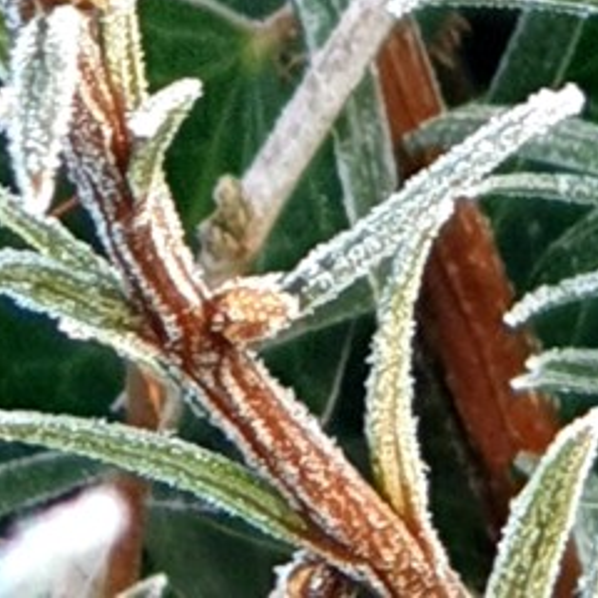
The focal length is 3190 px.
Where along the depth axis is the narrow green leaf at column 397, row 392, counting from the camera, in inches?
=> 6.8 inches
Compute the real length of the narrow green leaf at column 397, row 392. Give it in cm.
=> 1.9 centimeters
